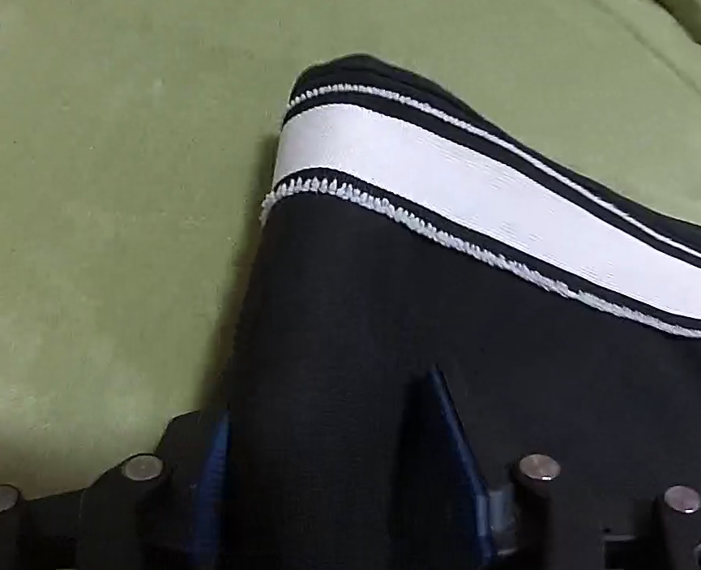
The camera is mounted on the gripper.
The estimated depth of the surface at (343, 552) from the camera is 89mm.
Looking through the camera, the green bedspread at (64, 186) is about 145mm away.
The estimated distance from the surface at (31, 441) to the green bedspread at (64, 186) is 84mm.
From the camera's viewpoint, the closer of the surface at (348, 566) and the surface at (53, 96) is the surface at (348, 566).
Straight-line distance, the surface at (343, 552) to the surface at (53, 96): 185mm.
